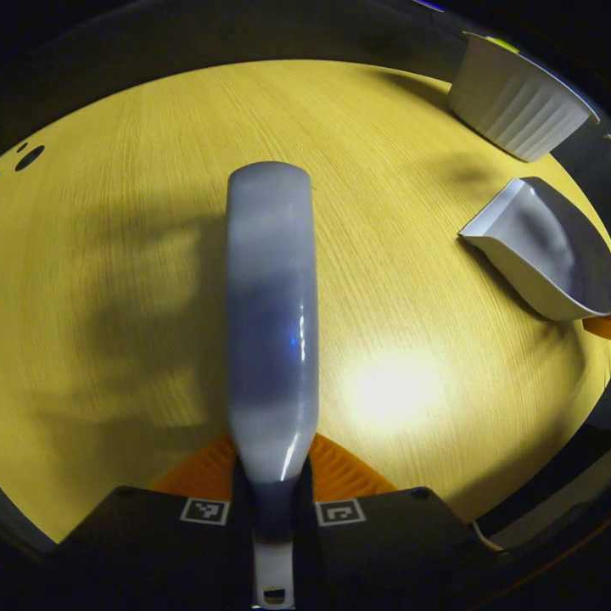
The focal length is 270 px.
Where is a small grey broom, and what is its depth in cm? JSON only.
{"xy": [272, 314], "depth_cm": 10.2}
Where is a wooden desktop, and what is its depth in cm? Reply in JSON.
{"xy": [114, 255], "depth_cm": 15.0}
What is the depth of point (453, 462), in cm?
13.0
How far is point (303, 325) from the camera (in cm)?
10.2
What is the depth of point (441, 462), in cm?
13.1
